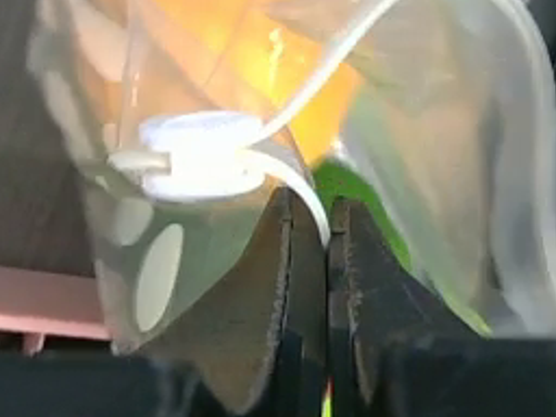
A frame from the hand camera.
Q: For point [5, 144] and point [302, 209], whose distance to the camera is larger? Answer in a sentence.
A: It's point [5, 144].
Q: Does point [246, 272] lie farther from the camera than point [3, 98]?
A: no
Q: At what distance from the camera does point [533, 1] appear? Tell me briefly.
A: About 0.43m.
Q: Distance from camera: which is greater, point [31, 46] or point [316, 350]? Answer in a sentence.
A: The more distant is point [31, 46].
